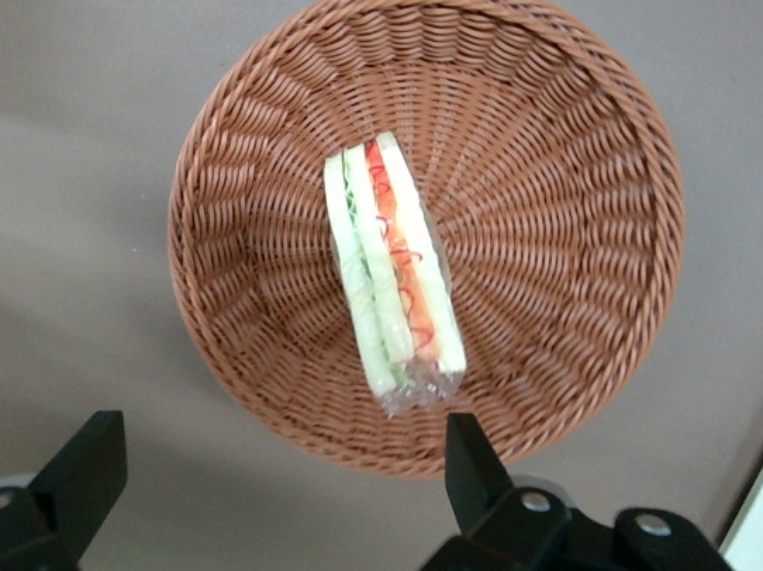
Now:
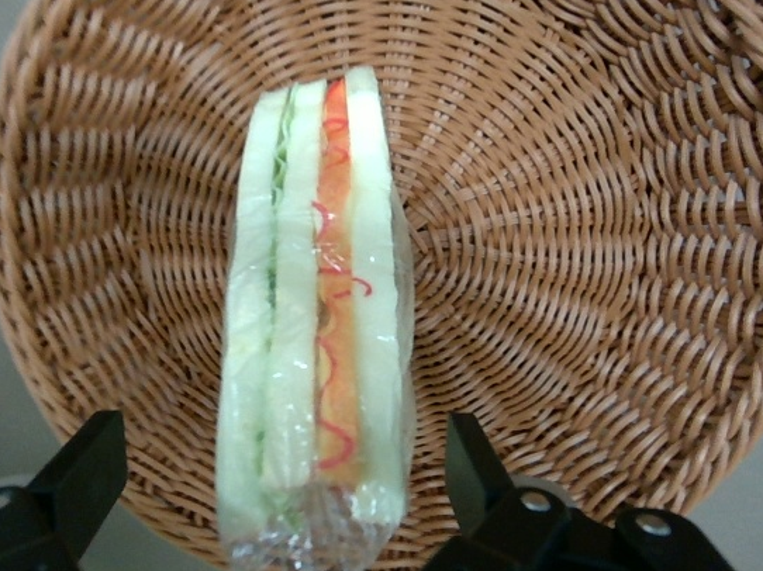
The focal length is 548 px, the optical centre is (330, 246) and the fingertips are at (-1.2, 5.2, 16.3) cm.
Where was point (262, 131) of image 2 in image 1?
[333, 182]
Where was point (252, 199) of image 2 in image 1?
[339, 222]
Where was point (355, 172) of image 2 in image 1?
[397, 195]
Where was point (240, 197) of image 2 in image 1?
[331, 223]
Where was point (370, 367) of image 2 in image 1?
[432, 296]
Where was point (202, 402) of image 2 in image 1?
[315, 368]
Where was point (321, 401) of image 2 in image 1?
[409, 318]
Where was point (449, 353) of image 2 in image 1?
[473, 299]
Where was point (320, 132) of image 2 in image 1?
[368, 176]
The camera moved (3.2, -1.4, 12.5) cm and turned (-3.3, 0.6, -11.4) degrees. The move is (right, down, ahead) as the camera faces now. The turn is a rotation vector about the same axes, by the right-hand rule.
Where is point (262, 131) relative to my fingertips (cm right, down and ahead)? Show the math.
Same point in image 1: (333, 182)
Lens distortion: small
With the camera's turn undone = (333, 182) rotated by (3.3, -0.6, 11.4) degrees = (343, 151)
Parallax in x = 343 − 262 = 81 px
Pixels from centre = 343 − 330 = 13 px
Depth = (focal length × move right − pixels from centre × move ahead) ÷ parallax = (548 × 3.2 − 13 × 12.5) ÷ 81 = (1753.6 − 162.5) ÷ 81 = 1591.1 ÷ 81 = 19.6 cm
Right of the camera = (x − centre x) × depth ÷ focal length = (262 − 330) × 19.6 ÷ 548 = -2.4 cm
Down from the camera = (y − centre y) × depth ÷ focal length = (131 − 246) × 19.6 ÷ 548 = -4.1 cm
Offset = (right, down, depth) − fingertips = (-2.4, -4.1, 19.6) − (-1.2, 5.2, 16.3) = (-1.2, -9.3, 3.3) cm
Between the fingers? no
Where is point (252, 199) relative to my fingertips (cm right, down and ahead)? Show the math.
Same point in image 1: (339, 222)
Lens distortion: small
With the camera's turn undone = (339, 222) rotated by (3.3, -0.6, 11.4) degrees = (341, 192)
Parallax in x = 341 − 252 = 89 px
Pixels from centre = 341 − 330 = 11 px
Depth = (focal length × move right − pixels from centre × move ahead) ÷ parallax = (548 × 3.2 − 11 × 12.5) ÷ 89 = (1753.6 − 137.5) ÷ 89 = 1616.1 ÷ 89 = 18.2 cm
Right of the camera = (x − centre x) × depth ÷ focal length = (252 − 330) × 18.2 ÷ 548 = -2.6 cm
Down from the camera = (y − centre y) × depth ÷ focal length = (199 − 246) × 18.2 ÷ 548 = -1.6 cm
Offset = (right, down, depth) − fingertips = (-2.6, -1.6, 18.2) − (-1.2, 5.2, 16.3) = (-1.4, -6.8, 1.9) cm
Between the fingers? no
